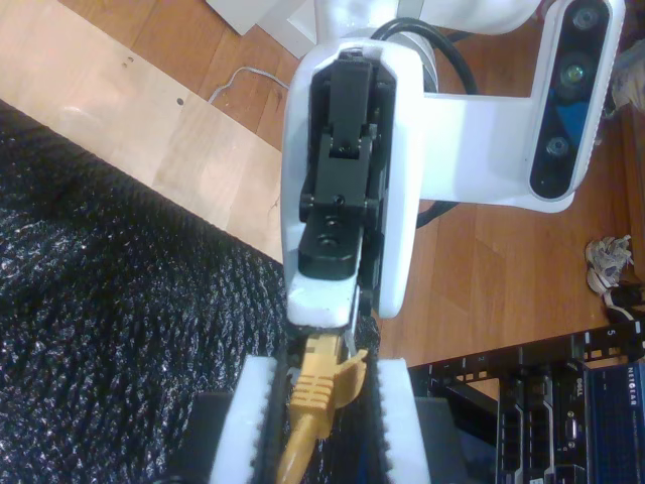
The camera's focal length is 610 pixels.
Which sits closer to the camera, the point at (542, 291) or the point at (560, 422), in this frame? point at (560, 422)
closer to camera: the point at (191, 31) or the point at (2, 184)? point at (2, 184)
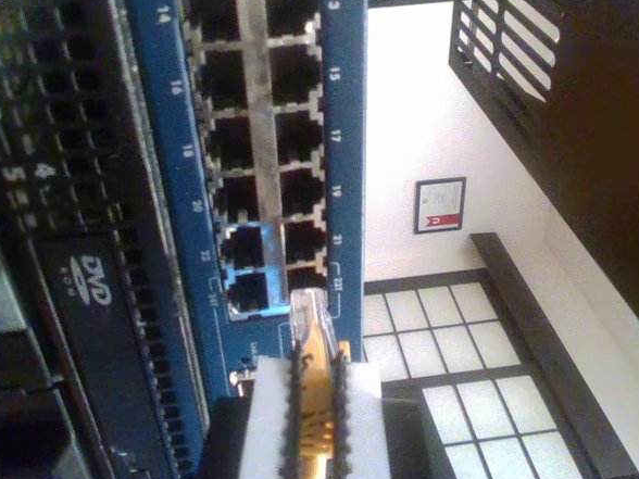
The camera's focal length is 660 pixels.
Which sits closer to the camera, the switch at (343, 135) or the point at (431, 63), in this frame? switch at (343, 135)
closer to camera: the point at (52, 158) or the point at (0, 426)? point at (52, 158)
